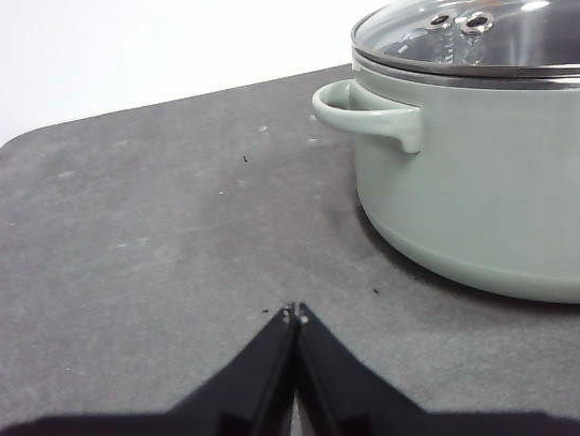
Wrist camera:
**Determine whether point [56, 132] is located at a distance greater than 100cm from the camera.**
nope

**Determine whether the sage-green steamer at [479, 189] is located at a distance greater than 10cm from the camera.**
yep

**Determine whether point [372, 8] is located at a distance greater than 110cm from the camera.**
nope

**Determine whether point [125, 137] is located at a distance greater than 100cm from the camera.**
nope

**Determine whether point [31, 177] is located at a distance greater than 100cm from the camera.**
nope

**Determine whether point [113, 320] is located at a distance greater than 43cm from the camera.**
nope

